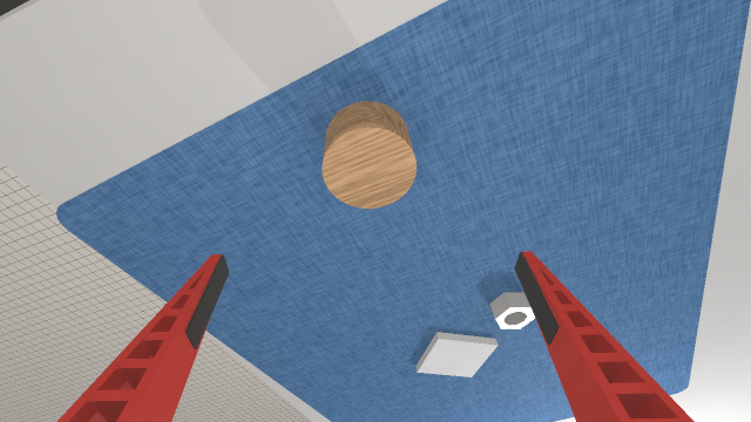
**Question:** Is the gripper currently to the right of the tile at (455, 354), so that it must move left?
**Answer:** nope

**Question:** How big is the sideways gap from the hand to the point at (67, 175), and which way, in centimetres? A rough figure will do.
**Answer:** 20 cm left, roughly.

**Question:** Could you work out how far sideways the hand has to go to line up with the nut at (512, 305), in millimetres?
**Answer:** From here, 123 mm right.

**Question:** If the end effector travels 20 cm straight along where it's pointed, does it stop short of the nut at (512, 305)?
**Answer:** nope

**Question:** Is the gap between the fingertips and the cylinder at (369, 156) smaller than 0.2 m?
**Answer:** yep

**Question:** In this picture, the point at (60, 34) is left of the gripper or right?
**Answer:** From what I can see, left.

